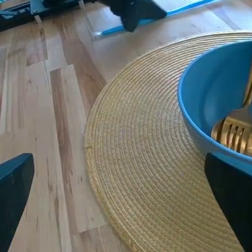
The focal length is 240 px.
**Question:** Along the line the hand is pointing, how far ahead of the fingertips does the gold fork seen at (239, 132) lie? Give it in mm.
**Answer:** Looks like 122 mm.

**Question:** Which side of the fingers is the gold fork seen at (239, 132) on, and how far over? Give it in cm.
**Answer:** My estimate is 12.9 cm to the right.

